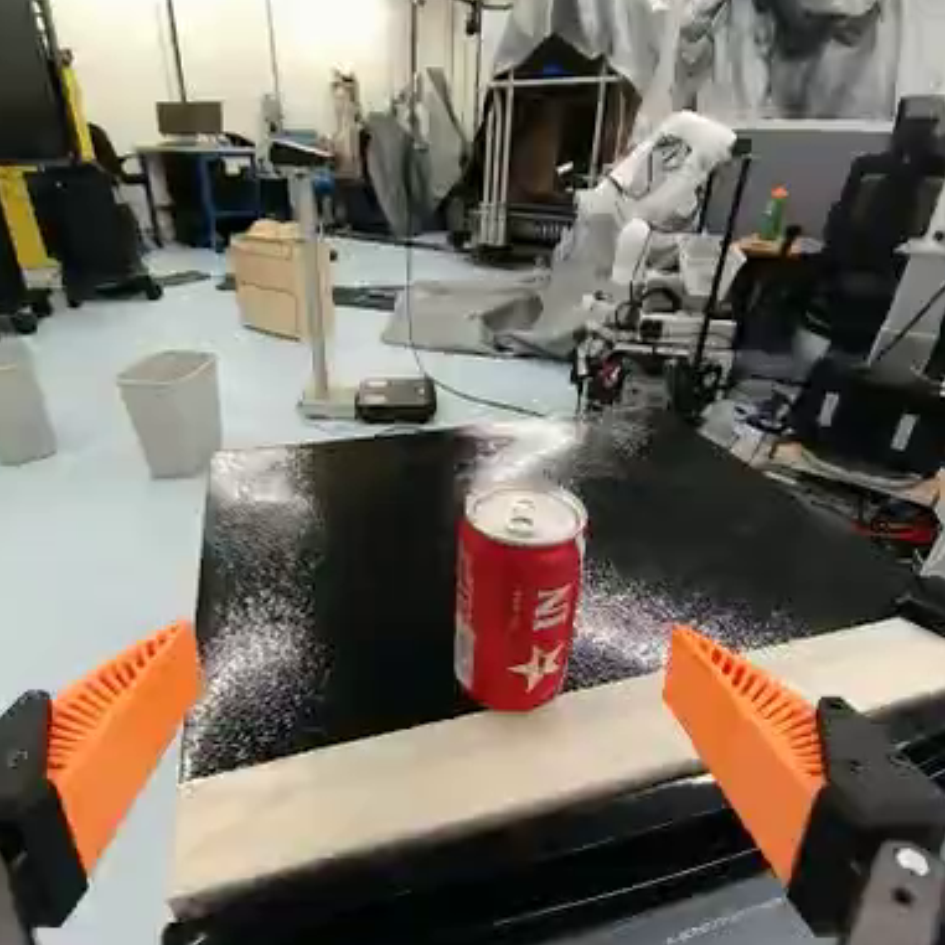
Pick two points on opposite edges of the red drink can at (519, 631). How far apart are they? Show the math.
Real size ≈ 11.2 cm
Edges: (517, 711), (523, 485)
Size in pixels = √((523 - 517)² + (711 - 485)²) = 226 px
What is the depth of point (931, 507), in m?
1.362
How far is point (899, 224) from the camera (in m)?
1.991
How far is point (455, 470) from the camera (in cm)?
52.7
